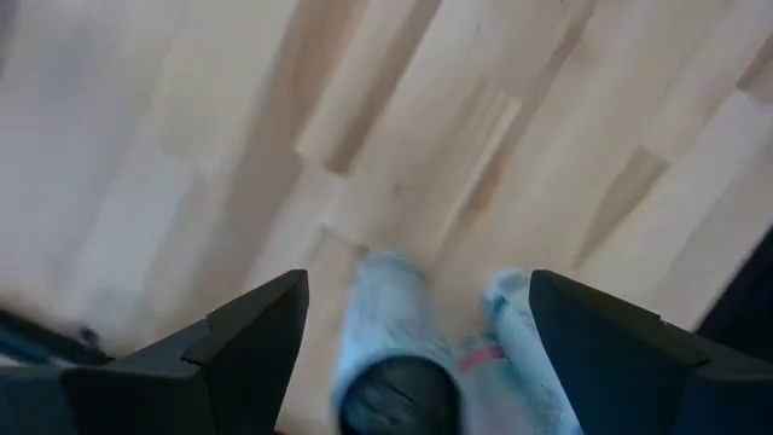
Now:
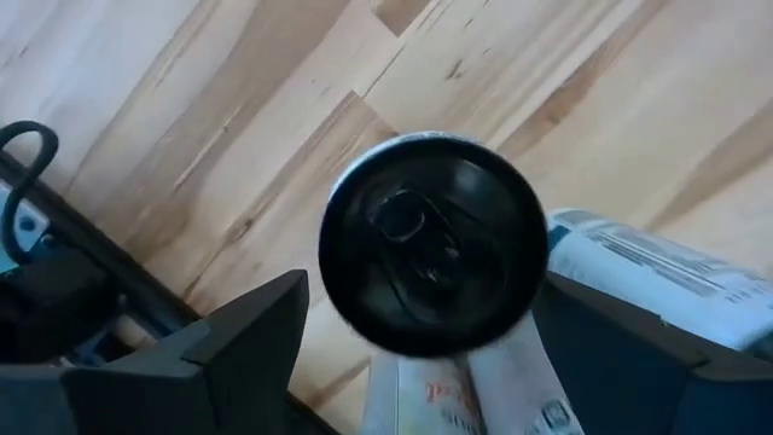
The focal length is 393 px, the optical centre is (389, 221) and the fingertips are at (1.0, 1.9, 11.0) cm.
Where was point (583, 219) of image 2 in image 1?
[514, 288]
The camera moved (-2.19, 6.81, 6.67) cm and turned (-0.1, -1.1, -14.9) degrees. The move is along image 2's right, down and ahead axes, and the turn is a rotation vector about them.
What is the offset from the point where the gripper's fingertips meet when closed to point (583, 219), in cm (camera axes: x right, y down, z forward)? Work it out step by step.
Same point in image 1: (514, 288)
Lens distortion: small
Without the rotation = (514, 288) rotated by (0.1, 1.1, 14.9) degrees = (501, 319)
Parallax in y = 319 - 219 = 100 px
Pixels from centre = 319 - 221 = 98 px
Depth = (focal length * move down - pixels from centre * move ahead) / parallax = (393 * 6.81 - 98 * 6.67) / 100 = (2676.33 - 653.66) / 100 = 2022.67 / 100 = 20.2 cm
Right of the camera = (x - centre x) * depth / focal length = (583 - 389) * 20.2 / 393 = 10.0 cm
Down from the camera = (y - centre y) * depth / focal length = (219 - 221) * 20.2 / 393 = -0.1 cm
From the fingertips = (right, down, depth) - fingertips = (10.0, -0.1, 20.2) - (1.0, 1.9, 11.0) = (9.0, -2.0, 9.2) cm
Would closing now pinch that exact spot? no
